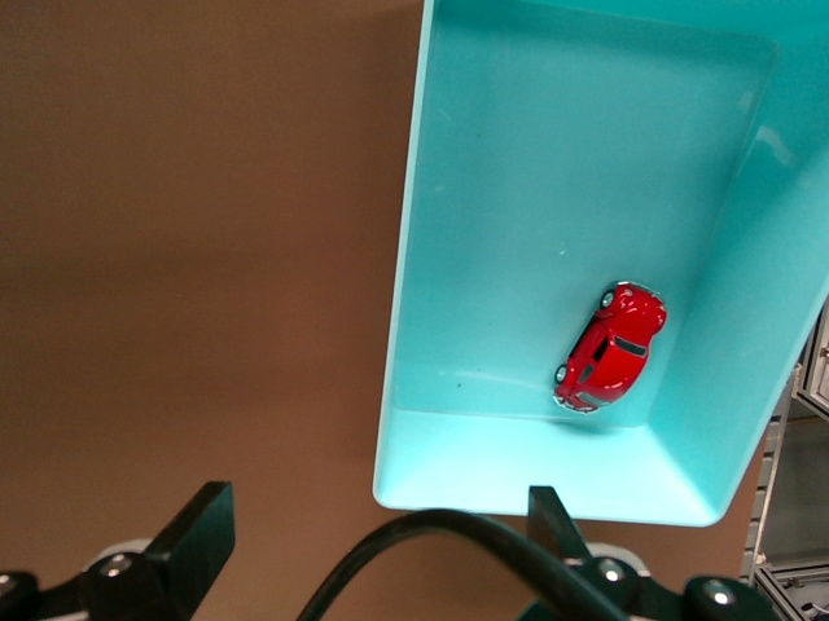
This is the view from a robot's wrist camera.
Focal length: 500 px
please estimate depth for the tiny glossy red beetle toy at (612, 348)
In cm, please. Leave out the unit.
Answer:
35.8
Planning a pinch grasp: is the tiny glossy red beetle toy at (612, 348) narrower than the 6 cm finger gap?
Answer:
Yep
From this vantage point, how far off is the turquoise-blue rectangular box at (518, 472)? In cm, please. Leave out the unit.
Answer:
36.5
